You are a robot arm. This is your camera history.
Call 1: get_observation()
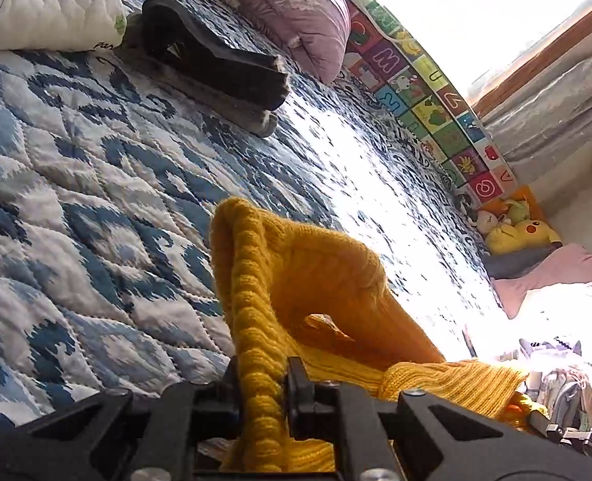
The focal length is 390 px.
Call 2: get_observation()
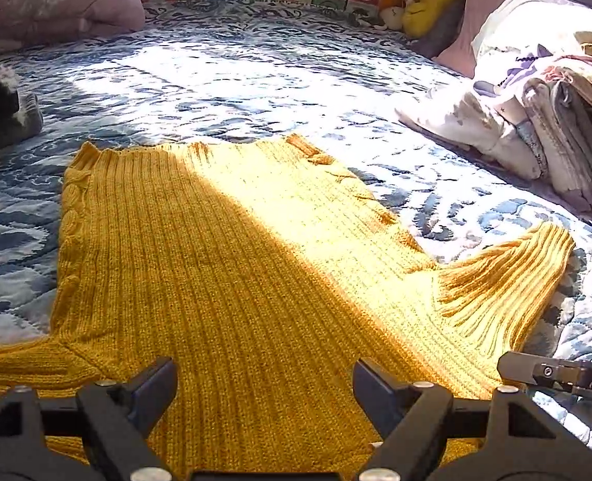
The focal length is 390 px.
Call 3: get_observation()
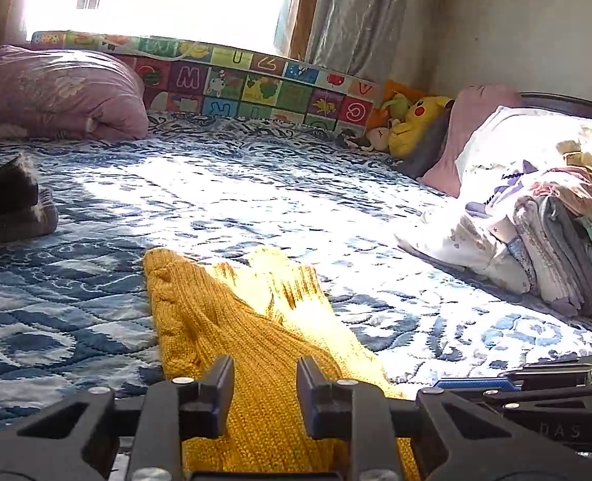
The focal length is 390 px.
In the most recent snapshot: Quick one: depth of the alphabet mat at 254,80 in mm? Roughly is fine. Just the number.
1695

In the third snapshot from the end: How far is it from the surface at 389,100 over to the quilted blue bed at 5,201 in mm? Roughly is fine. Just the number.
1823

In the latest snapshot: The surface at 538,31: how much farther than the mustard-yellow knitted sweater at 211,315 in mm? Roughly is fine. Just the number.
978

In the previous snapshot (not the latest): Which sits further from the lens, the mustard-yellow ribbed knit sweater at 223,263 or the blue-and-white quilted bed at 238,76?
blue-and-white quilted bed

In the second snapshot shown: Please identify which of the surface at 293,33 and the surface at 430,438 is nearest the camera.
surface at 430,438

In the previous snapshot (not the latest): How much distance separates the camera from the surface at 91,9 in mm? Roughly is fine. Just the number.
893

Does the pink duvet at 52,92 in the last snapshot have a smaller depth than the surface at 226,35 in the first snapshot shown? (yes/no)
no

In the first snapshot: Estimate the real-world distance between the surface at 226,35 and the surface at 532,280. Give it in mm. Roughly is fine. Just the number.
1503

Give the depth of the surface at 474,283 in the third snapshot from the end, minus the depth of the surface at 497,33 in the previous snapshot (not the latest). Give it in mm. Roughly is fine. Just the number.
285

